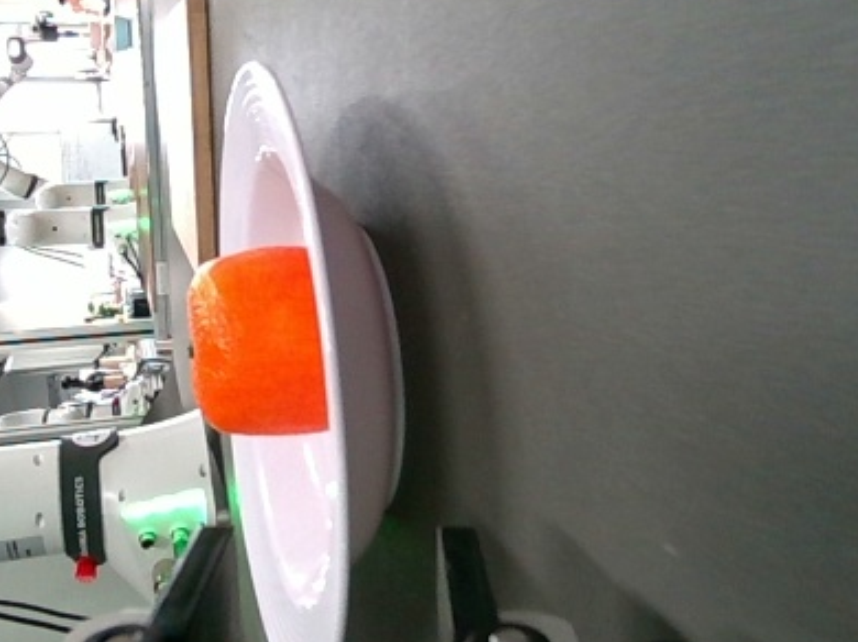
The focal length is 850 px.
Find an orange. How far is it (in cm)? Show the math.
Location: (260, 341)
Opposite edges: (249, 249), (262, 433)
Size in pixels = √((262 - 249)² + (433 - 249)²) = 184 px
Actual size ≈ 5.9 cm
Depth = focal length × actual size / size in pixels = 850 × 5.9 / 184 = 27.3 cm
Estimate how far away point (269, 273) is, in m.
0.267
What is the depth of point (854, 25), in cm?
9.2
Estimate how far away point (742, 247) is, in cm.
11.0
